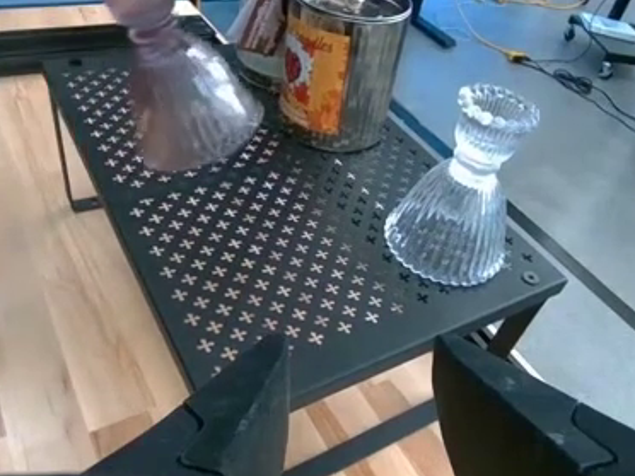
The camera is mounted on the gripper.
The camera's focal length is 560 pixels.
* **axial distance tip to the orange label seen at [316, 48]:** 250 millimeters
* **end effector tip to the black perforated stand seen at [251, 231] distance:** 199 millimeters
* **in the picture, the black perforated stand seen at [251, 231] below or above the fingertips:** Above
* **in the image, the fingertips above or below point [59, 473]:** Above
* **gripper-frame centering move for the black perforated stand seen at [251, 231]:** Left by 47 millimeters and down by 36 millimeters
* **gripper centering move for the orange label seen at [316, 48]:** Left by 12 millimeters and up by 57 millimeters
